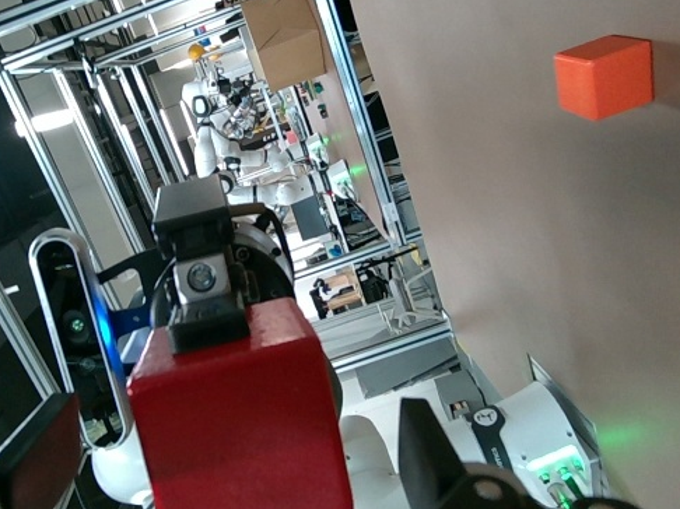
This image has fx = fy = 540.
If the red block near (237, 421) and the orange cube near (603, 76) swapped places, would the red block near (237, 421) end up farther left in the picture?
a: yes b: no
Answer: b
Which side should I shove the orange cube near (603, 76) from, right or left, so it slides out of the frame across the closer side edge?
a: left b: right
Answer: a
